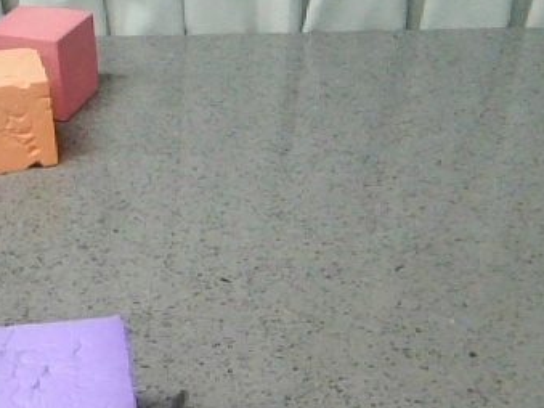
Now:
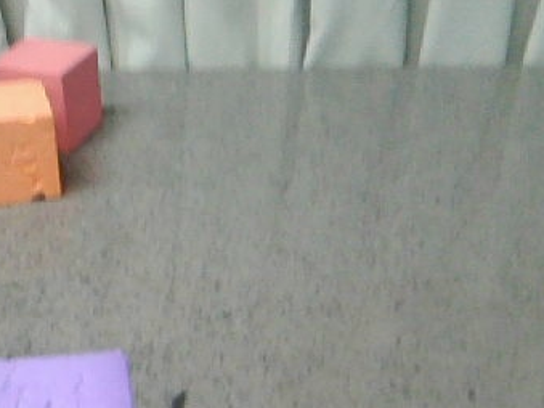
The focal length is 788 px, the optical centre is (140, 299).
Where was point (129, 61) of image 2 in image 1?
[125, 27]
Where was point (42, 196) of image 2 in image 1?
[38, 164]
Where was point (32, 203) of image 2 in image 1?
[28, 170]
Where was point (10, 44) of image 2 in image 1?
[5, 11]
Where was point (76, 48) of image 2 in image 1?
[71, 15]
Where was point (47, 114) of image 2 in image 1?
[42, 81]
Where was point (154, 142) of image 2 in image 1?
[152, 108]
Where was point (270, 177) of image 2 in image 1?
[269, 142]
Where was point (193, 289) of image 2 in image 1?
[192, 255]
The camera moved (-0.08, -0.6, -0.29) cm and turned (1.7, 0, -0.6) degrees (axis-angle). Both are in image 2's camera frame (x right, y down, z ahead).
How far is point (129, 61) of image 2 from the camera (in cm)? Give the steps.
Same point in image 1: (125, 27)
Lens distortion: small
Corrected for the turn = (125, 27) rotated by (-1.7, 0, 0.6) degrees = (128, 53)
Disparity in y = 53 − 61 = -8 px, too small to triangulate
Depth by eye ≈ 72.5 cm
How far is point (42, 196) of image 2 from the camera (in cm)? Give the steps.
Same point in image 1: (38, 164)
Lens distortion: small
Corrected for the turn = (38, 164) rotated by (-1.7, 0, 0.6) degrees = (40, 187)
Disparity in y = 187 − 196 = -9 px, too small to triangulate
Depth by eye ≈ 53.6 cm
